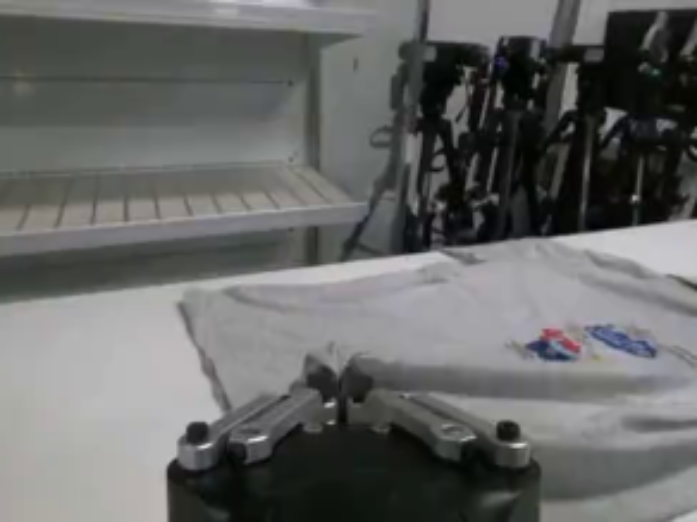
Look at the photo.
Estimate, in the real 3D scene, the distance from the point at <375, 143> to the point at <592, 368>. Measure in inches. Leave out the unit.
26.2
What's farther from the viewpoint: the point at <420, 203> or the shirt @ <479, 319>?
point at <420, 203>
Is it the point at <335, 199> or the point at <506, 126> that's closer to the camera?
point at <335, 199>
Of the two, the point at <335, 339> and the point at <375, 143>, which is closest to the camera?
point at <335, 339>
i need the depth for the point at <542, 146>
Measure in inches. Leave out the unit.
59.6
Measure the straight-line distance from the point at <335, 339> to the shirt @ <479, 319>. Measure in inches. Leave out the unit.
6.0
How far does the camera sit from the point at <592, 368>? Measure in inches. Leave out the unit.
16.2
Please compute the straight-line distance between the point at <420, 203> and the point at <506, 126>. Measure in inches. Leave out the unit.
13.5
